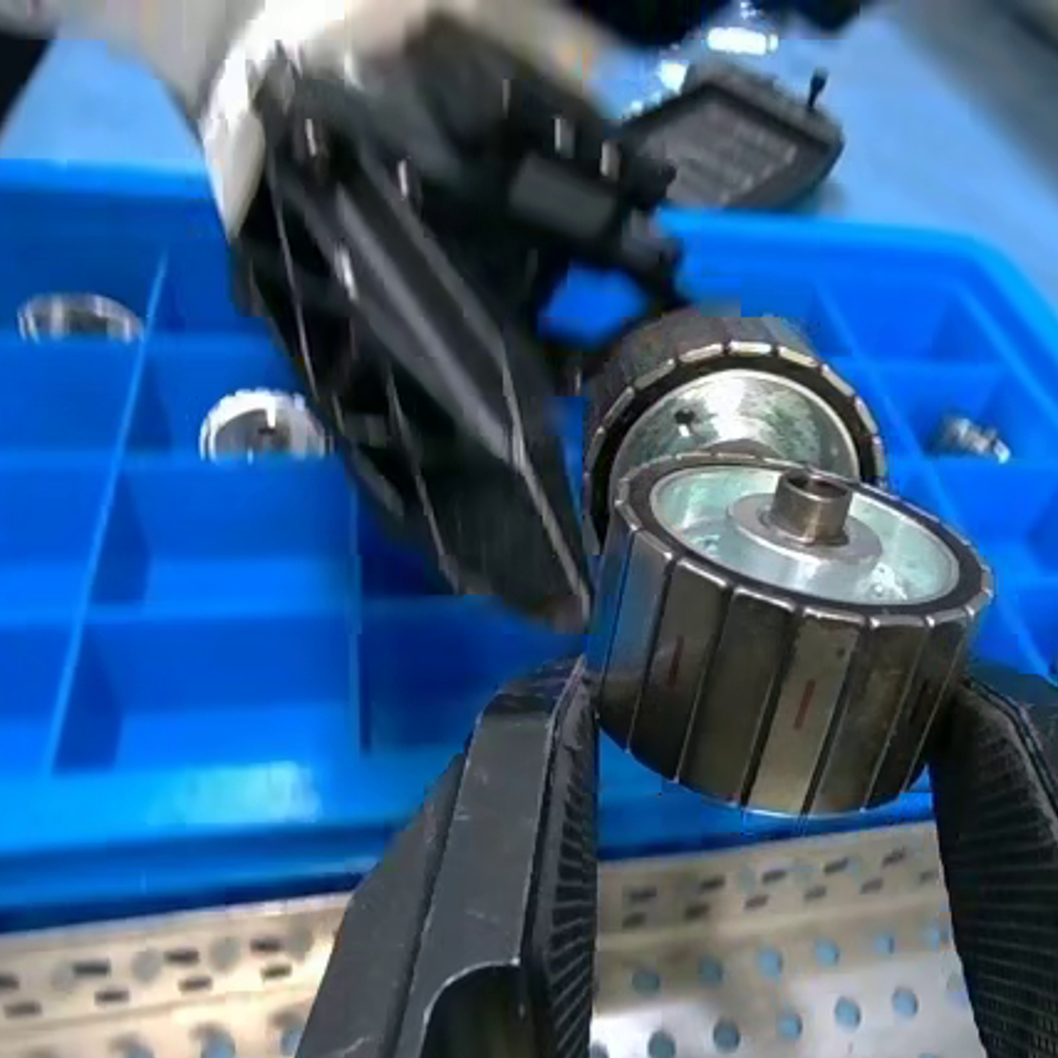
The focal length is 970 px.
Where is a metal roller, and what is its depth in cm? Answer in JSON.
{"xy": [789, 635], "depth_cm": 7.9}
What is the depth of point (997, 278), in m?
0.335
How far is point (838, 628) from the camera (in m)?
0.078
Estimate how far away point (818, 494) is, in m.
0.089
